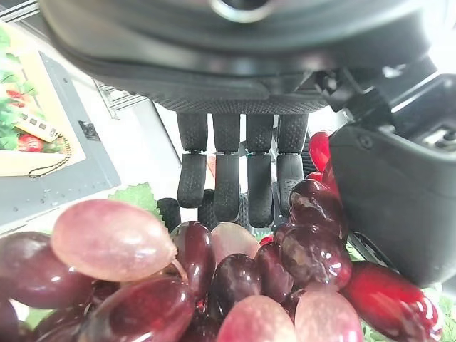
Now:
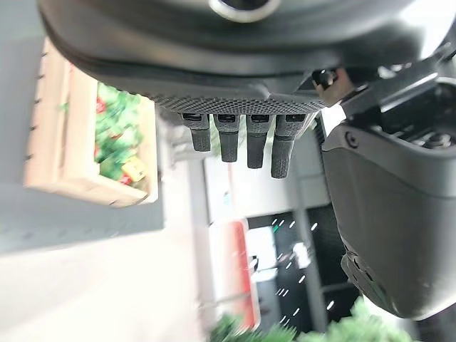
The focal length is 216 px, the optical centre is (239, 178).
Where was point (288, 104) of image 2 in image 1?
on the gripper
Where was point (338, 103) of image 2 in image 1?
on the gripper
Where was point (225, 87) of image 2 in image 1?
on the gripper
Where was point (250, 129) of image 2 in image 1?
moved
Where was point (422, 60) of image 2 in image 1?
on the gripper
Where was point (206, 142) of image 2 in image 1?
moved
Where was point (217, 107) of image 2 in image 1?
on the gripper
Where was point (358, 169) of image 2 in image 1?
on the gripper
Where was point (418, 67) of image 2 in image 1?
on the gripper
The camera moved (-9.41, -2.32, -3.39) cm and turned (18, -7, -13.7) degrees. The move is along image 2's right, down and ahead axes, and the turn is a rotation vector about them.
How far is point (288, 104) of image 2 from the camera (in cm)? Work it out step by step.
Match in image 1: it moves with the camera, so can't triangulate
Depth by eye ≈ 8.0 cm
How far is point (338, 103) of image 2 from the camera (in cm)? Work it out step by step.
Match in image 1: it moves with the camera, so can't triangulate
Depth by eye ≈ 6.2 cm
